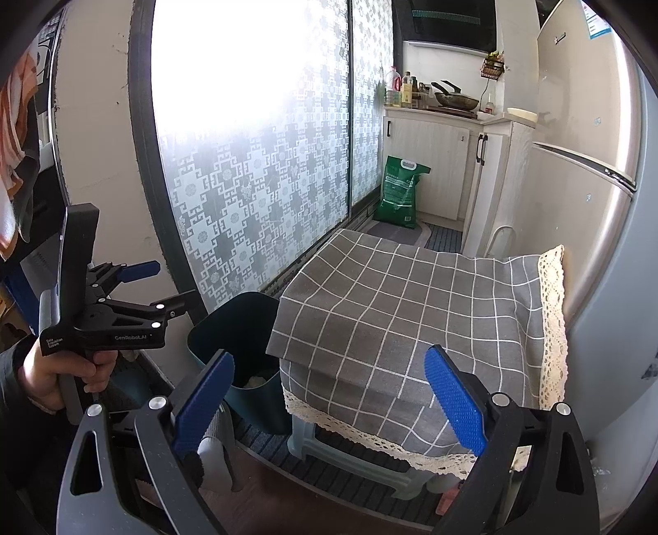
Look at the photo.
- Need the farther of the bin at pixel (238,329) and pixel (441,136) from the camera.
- Pixel (441,136)
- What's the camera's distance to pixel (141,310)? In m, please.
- 0.16 m
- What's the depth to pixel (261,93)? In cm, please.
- 52 cm
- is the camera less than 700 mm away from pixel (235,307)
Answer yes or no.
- Yes
